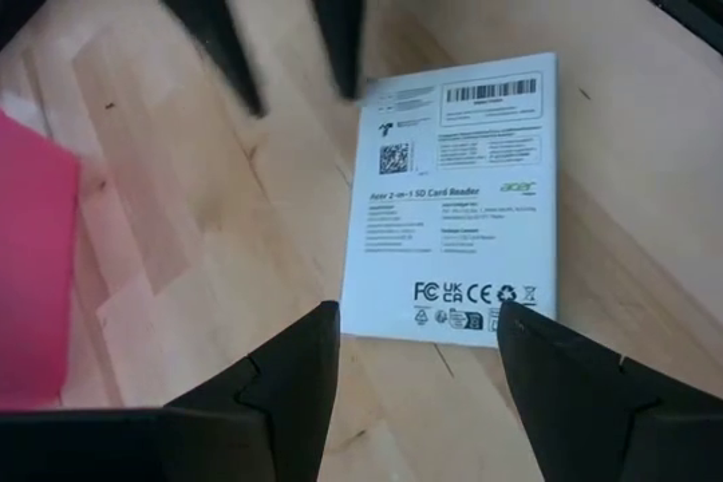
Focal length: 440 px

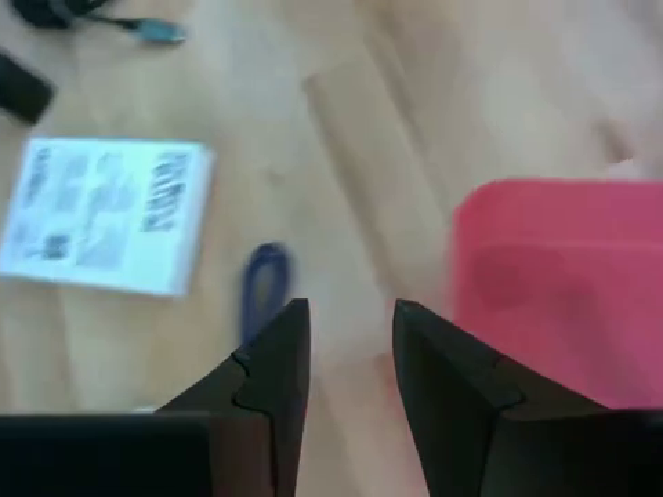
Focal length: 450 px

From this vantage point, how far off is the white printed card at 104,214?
About 24.3 centimeters
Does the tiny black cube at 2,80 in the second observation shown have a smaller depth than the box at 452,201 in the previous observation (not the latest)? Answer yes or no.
No
